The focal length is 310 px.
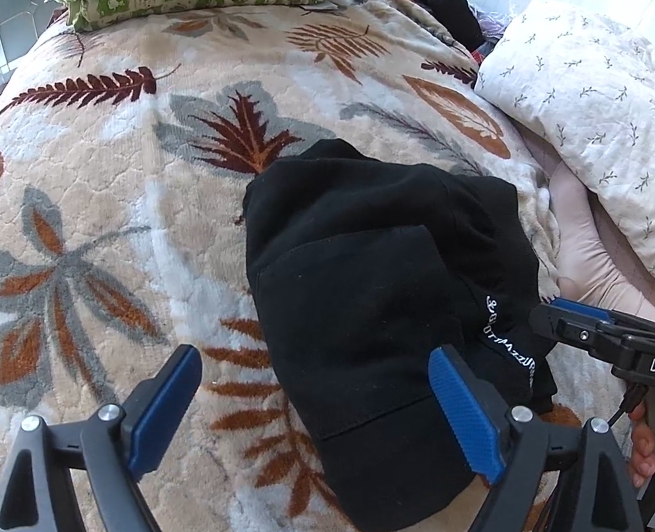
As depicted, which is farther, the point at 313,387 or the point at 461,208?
the point at 461,208

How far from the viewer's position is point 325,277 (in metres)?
0.14

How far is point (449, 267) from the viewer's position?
6.31 inches

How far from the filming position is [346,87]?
280 millimetres

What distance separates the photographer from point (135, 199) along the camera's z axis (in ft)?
0.55

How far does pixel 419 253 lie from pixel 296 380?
7.8cm

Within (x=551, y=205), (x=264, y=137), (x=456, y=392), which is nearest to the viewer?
(x=456, y=392)

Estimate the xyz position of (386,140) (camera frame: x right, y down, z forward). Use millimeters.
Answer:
(52, -109, 252)

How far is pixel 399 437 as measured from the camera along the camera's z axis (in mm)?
108

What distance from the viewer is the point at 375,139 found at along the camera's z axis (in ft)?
0.82

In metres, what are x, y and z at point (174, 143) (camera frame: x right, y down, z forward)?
(-0.111, -0.089, 0.195)

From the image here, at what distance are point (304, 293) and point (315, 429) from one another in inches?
2.33

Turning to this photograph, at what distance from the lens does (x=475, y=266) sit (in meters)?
0.16

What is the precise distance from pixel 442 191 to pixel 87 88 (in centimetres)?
32.2

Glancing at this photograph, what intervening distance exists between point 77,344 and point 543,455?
19.7cm

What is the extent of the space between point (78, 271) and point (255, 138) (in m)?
0.16

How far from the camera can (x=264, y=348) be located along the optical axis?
156 mm

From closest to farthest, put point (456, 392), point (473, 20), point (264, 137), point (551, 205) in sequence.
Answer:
point (456, 392)
point (264, 137)
point (551, 205)
point (473, 20)

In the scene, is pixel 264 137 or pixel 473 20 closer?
pixel 264 137

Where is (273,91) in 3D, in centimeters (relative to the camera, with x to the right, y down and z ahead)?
(-4.8, -16.0, 25.0)

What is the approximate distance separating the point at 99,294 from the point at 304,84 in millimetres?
253

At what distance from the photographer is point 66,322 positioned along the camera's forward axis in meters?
0.12
